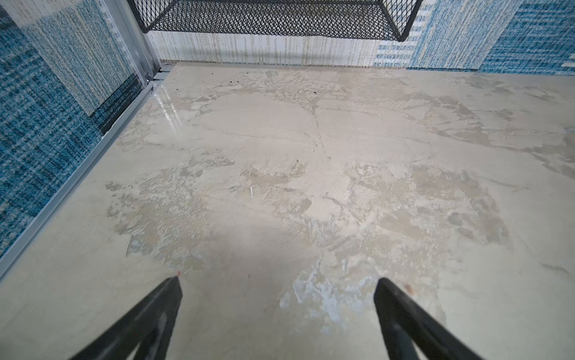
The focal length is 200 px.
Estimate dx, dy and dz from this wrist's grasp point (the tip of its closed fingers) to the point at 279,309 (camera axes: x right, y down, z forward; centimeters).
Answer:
(0.3, 4.2, 5.4)

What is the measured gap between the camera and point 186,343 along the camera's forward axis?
5.38 inches

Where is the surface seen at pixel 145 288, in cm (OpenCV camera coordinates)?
(-10.1, 8.3, 15.6)

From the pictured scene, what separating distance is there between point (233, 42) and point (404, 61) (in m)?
0.32

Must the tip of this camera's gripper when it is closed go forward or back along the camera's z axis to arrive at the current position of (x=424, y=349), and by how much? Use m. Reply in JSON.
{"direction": "back", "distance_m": 0.030}

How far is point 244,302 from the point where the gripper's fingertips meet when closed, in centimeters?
7.2

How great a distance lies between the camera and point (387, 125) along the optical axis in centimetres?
27.1

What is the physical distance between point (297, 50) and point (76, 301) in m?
0.42

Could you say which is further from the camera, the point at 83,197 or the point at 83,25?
the point at 83,25

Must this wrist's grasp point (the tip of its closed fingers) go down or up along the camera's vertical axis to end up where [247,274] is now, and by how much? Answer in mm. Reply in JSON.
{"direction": "down", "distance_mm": 25}

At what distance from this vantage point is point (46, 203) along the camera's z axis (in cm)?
25.6

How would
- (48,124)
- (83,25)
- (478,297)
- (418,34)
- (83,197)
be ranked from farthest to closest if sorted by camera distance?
(418,34), (83,25), (48,124), (83,197), (478,297)

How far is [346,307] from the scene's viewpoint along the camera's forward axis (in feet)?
0.49

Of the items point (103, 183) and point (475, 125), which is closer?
point (103, 183)

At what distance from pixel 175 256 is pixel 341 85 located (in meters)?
0.32

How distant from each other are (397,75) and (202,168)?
35.5 cm

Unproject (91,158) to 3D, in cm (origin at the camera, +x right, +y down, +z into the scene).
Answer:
(-27.7, -2.2, 30.1)

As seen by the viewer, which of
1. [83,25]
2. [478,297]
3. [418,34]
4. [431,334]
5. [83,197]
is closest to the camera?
[431,334]

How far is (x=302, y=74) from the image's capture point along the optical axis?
1.160 feet

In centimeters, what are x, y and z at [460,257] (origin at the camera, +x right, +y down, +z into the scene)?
(15.4, 6.5, 16.9)

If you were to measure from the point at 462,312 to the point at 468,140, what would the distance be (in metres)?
0.20

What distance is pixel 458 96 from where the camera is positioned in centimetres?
31.1

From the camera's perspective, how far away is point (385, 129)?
26.7 centimetres

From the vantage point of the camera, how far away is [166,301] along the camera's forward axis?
8.4cm

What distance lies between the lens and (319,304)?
0.15 meters

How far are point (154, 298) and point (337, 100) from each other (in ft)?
1.01

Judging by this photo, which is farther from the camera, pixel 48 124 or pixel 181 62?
pixel 181 62
